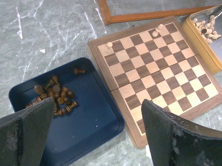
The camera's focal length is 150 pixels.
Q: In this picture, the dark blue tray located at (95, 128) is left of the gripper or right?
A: left
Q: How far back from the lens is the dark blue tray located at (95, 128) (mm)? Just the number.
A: 348
